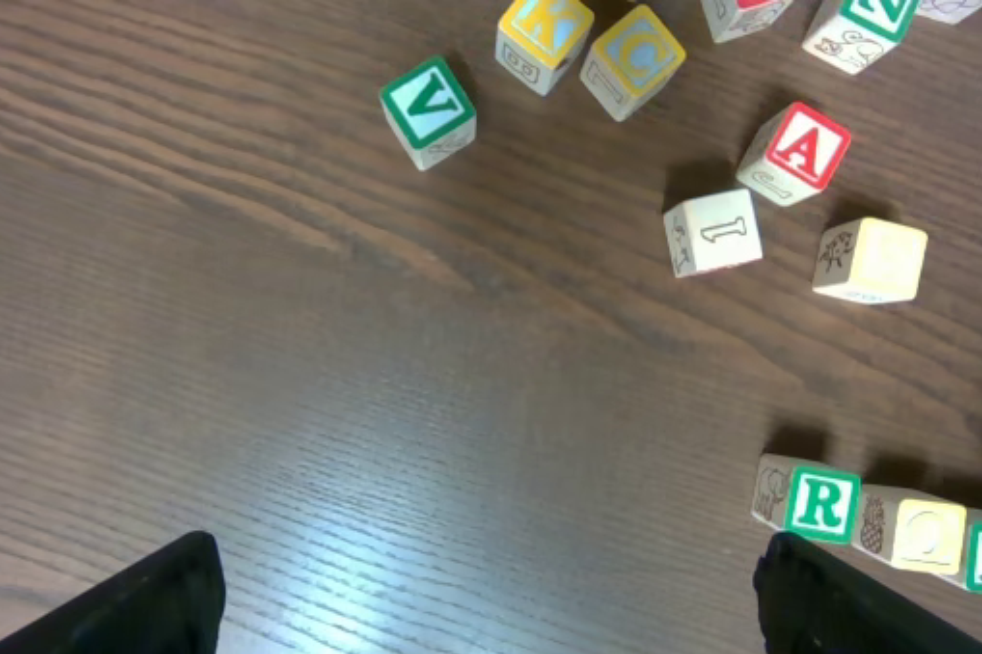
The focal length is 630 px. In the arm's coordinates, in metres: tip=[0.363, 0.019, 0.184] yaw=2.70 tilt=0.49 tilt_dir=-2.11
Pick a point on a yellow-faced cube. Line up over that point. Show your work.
Yellow-faced cube: at (925, 535)
Where the gripper would land: (459, 433)
Error right in the picture ≈ 0.197 m
Error up in the picture ≈ -0.040 m
Picture right, in the arm's axes = (cos(yaw), sin(yaw)) = (cos(2.70), sin(2.70)) = (-0.904, 0.427)
Picture up, in the arm's axes = (-sin(yaw), cos(yaw)) = (-0.427, -0.904)
Move = error right × picture right + error up × picture up = 0.197 × (-0.904, 0.427) + (-0.040) × (-0.427, -0.904) = (-0.161, 0.120) m
Target = tip + move = (0.363, 0.019) + (-0.161, 0.120) = (0.202, 0.139) m
Distance to move = √((-0.161)² + 0.120²) = 0.201 m
Lined up to begin with (within 0.02 m)? 0.201 ≥ 0.02, so no
